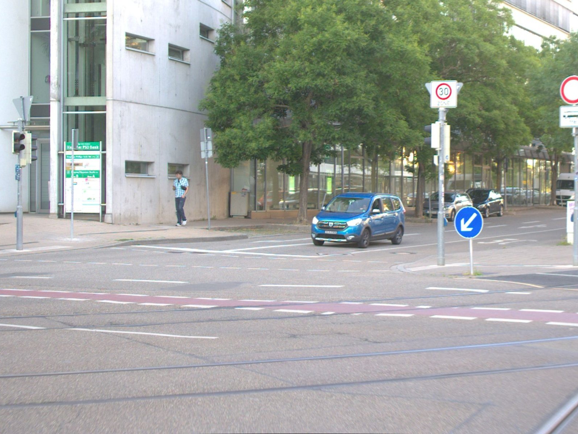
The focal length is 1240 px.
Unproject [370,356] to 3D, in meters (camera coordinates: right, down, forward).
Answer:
(0.82, 1.39, 12.48)

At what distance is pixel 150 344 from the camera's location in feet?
43.5

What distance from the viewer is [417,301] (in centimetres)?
1920

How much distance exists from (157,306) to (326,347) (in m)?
5.49

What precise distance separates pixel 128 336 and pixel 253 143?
98.5 ft

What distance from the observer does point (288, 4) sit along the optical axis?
149 ft

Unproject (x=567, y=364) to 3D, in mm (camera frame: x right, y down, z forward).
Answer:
(2667, 1401, 11852)

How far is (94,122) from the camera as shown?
44.7 meters

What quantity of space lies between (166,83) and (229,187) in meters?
7.78

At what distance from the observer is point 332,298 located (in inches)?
782

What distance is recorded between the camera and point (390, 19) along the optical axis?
44.4 meters

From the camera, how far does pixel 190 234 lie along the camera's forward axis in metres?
41.9

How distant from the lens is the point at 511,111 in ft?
187

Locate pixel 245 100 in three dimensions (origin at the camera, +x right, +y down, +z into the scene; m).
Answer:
(-1.55, -4.17, 44.40)

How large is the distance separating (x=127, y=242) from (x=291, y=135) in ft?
38.5

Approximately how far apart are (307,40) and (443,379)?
34651mm

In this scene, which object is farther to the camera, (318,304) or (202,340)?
(318,304)

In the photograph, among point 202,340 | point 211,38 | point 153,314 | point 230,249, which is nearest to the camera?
point 202,340

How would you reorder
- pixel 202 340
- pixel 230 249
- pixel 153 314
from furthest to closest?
pixel 230 249
pixel 153 314
pixel 202 340

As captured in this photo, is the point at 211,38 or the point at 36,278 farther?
the point at 211,38

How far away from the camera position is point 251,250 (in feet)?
123

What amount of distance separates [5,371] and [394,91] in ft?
118

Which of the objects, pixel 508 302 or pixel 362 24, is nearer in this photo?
pixel 508 302
